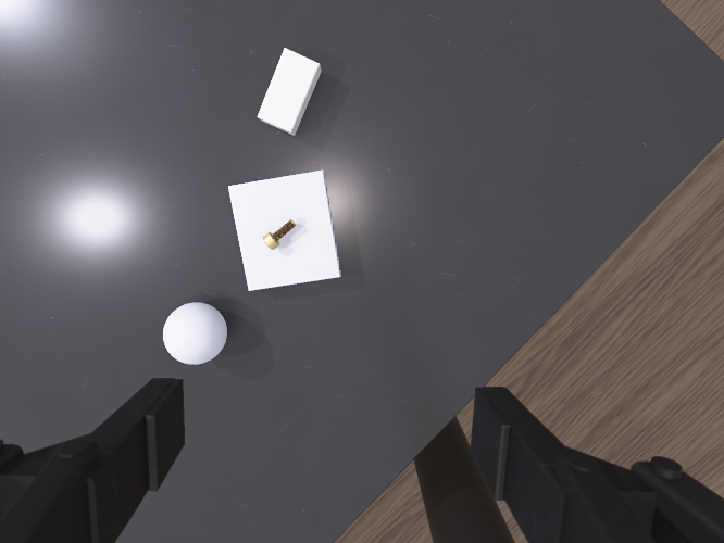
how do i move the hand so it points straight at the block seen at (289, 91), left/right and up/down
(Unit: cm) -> left 3.6, up 13.8
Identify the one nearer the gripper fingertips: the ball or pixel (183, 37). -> ball
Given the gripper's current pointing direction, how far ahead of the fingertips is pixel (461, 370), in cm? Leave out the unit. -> 31.5
